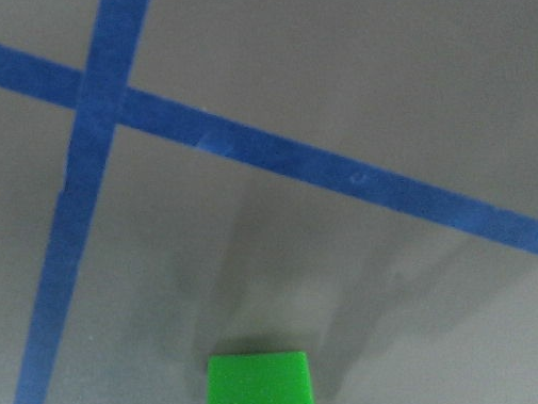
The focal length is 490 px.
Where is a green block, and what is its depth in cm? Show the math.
Pixel: (260, 394)
Endpoints: (208, 398), (312, 398)
Span in the image = 312 - 208 = 104 px
Actual span ~ 3.1 cm
Depth = focal length * actual span / span in the image = 490 * 3.1 / 104 = 14.6 cm
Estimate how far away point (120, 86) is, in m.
0.115
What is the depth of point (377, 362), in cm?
16.2
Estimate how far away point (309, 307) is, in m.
0.150
